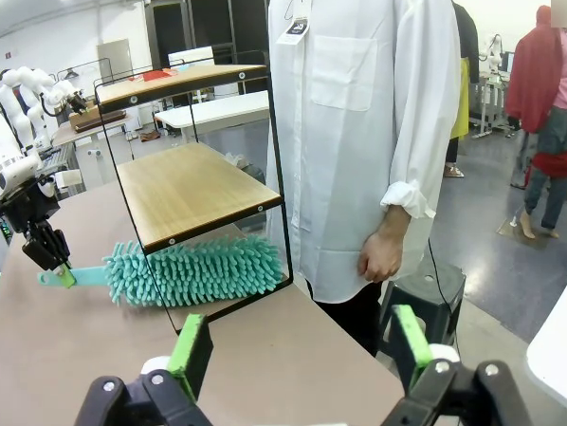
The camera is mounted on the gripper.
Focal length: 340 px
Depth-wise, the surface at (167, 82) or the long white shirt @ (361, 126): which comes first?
The surface at (167, 82)
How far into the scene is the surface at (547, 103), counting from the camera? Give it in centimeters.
146.7 cm
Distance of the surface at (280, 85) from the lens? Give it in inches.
25.8 in
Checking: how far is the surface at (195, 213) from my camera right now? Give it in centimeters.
45.9 cm
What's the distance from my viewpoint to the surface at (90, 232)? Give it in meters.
0.780 m
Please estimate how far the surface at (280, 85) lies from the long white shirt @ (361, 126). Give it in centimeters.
19.4 cm
